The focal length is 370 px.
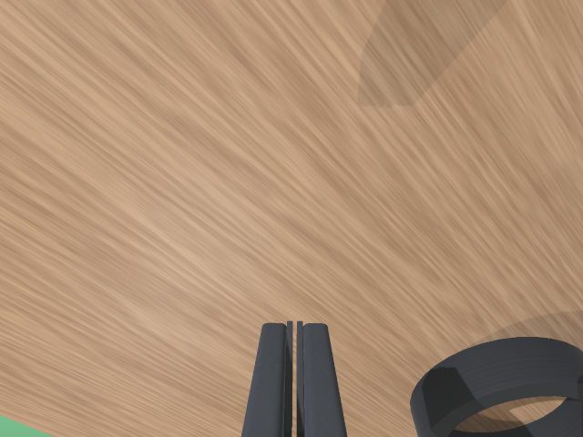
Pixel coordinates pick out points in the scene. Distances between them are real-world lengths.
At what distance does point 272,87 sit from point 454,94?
57 millimetres

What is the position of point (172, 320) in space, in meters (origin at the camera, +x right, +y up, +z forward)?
(-0.055, -0.047, 0.172)

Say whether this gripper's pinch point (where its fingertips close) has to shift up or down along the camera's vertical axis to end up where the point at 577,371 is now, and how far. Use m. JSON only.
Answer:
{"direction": "down", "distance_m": 0.036}

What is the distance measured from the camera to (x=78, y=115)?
12.1 centimetres

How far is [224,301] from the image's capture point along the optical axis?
0.544 ft

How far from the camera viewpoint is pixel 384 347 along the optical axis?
0.599ft

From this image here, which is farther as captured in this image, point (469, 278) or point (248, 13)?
point (469, 278)

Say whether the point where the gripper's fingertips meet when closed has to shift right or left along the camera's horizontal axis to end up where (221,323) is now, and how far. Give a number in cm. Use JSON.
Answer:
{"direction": "left", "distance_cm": 3.3}

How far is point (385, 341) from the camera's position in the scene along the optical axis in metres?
0.18

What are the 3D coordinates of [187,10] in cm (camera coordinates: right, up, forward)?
(-2.9, 5.9, 10.5)

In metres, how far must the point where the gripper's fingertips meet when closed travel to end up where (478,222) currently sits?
0.09

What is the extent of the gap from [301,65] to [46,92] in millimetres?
81

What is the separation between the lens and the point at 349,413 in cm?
21.4

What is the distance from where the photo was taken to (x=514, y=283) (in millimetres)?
160

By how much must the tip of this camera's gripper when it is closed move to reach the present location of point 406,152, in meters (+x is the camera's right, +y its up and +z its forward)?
(0.039, 0.054, 0.031)

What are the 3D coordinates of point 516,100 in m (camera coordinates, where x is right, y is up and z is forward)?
(0.071, 0.038, 0.118)

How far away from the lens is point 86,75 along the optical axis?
114mm

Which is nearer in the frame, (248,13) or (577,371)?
(248,13)

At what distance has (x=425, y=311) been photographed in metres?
0.17

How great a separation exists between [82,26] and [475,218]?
146 mm

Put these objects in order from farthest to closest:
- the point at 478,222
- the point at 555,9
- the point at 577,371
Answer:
the point at 577,371 → the point at 478,222 → the point at 555,9

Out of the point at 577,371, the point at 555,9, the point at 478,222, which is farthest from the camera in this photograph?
the point at 577,371

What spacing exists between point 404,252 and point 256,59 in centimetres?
9.2

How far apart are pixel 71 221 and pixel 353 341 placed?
134 mm

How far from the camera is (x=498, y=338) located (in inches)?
7.04

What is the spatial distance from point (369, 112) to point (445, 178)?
0.126 ft
